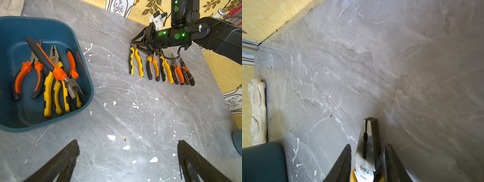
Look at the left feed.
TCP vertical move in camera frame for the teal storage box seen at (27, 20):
up
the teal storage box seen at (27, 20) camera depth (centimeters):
24.1
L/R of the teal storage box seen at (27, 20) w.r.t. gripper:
left
